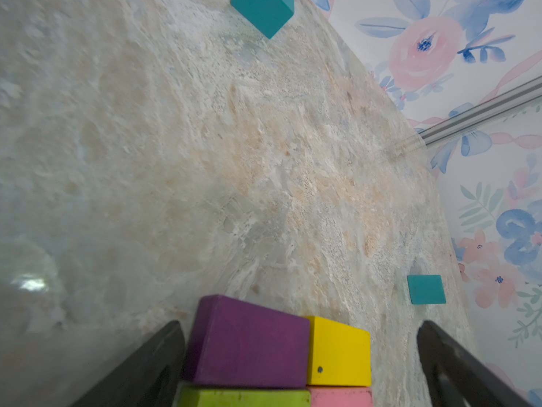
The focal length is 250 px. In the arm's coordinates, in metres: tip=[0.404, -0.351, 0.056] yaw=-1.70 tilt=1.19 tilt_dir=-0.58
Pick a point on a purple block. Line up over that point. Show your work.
Purple block: pixel (249, 342)
Going straight down, the gripper lands at: (258, 331)
Gap right in the picture ≈ -0.005 m
Gap up in the picture ≈ -0.004 m
Picture right, in the arm's axes = (cos(yaw), sin(yaw)) = (cos(-1.70), sin(-1.70)) = (-0.129, -0.992)
Picture up, in the arm's axes = (-sin(yaw), cos(yaw)) = (0.992, -0.129)
Move = gap right × picture right + gap up × picture up = -0.005 × (-0.129, -0.992) + (-0.004) × (0.992, -0.129) = (-0.003, 0.005) m
Goal = tip + move = (0.404, -0.351) + (-0.003, 0.005) = (0.401, -0.346) m
Length of the move = √((-0.003)² + 0.005²) = 0.006 m
Lined up already (within 0.02 m)? 0.006 < 0.02, so yes
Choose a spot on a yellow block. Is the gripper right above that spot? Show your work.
Yellow block: pixel (337, 351)
Going straight down, the gripper lands at: (258, 331)
Gap right in the picture ≈ 0.061 m
Gap up in the picture ≈ -0.008 m
Picture right, in the arm's axes = (cos(yaw), sin(yaw)) = (cos(-1.70), sin(-1.70)) = (-0.129, -0.992)
Picture up, in the arm's axes = (-sin(yaw), cos(yaw)) = (0.992, -0.129)
Move = gap right × picture right + gap up × picture up = 0.061 × (-0.129, -0.992) + (-0.008) × (0.992, -0.129) = (-0.016, -0.059) m
Goal = tip + move = (0.404, -0.351) + (-0.016, -0.059) = (0.388, -0.410) m
Length of the move = √((-0.016)² + (-0.059)²) = 0.061 m
Lined up (within 0.02 m)? 0.061 ≥ 0.02, so no
